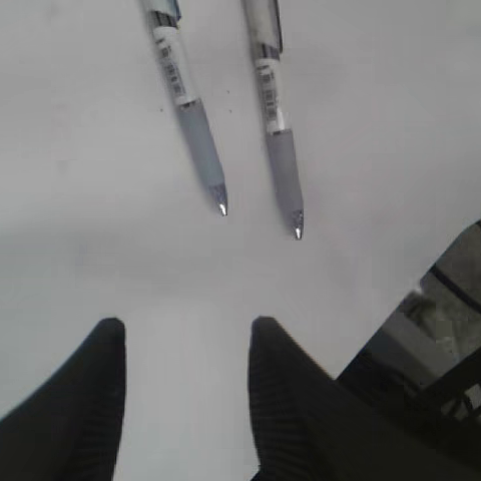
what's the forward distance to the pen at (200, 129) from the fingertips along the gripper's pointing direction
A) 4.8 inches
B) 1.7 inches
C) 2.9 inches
A) 4.8 inches
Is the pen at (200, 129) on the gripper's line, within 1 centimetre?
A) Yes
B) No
B) No
